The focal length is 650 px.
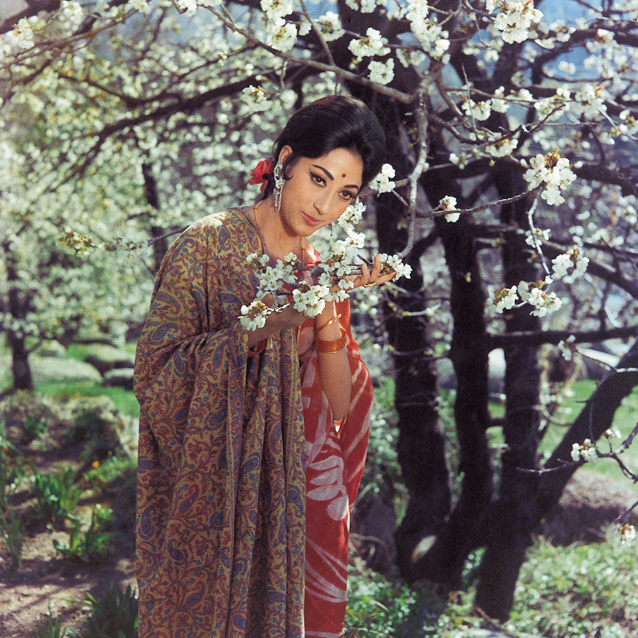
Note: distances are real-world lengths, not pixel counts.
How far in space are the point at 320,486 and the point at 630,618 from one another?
131 inches

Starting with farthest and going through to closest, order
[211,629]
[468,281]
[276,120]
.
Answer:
[276,120] > [468,281] > [211,629]

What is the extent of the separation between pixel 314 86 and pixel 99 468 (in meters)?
3.90

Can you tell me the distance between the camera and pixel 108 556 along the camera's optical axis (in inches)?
165

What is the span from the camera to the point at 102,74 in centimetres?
551

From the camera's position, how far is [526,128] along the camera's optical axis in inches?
112

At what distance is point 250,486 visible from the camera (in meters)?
2.01

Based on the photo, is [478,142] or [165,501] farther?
[478,142]

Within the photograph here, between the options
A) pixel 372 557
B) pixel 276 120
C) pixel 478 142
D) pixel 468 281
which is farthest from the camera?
pixel 276 120

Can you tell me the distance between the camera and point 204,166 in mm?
6430

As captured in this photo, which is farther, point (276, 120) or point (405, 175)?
point (276, 120)

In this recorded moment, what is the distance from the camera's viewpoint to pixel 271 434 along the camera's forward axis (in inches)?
81.6

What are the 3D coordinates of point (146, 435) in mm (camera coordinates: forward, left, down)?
(2149, 569, 385)

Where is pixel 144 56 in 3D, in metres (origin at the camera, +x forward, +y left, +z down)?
(4.35, 1.16, -1.75)

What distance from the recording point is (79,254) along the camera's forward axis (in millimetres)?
2748

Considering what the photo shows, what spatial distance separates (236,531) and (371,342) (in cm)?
281

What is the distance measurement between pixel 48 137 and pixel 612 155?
4.10 metres

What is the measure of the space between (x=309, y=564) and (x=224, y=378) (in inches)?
29.4

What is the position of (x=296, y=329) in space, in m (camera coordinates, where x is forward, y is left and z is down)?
(2.19, 0.08, 0.04)

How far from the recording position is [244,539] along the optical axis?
201cm

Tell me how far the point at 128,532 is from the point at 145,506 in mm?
2810

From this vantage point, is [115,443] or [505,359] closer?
[505,359]

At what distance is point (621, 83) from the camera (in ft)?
13.9
